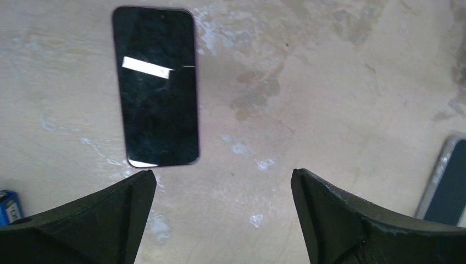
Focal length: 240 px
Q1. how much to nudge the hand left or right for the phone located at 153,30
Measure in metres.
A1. That's 0.065 metres to the left.

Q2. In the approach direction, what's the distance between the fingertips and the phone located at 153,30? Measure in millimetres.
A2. 124 millimetres more.

